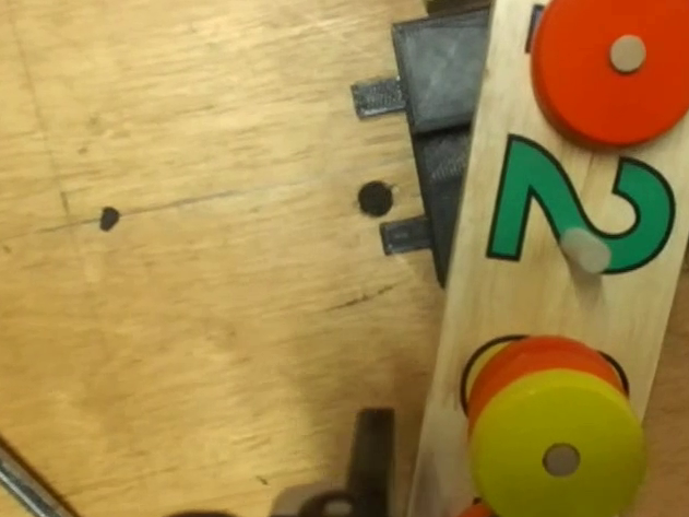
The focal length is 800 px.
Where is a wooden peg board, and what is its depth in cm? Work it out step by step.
Position in the image: (513, 296)
Opposite edges: (459, 225), (682, 262)
Apparent span = √((682 − 459)² + (262 − 225)²) = 226 px
Real span ≈ 5.3 cm
Depth = focal length × real span ÷ apparent span = 800 × 5.3 ÷ 226 = 18.8 cm
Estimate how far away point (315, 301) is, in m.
0.215
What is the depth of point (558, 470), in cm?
16.8
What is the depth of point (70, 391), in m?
0.220
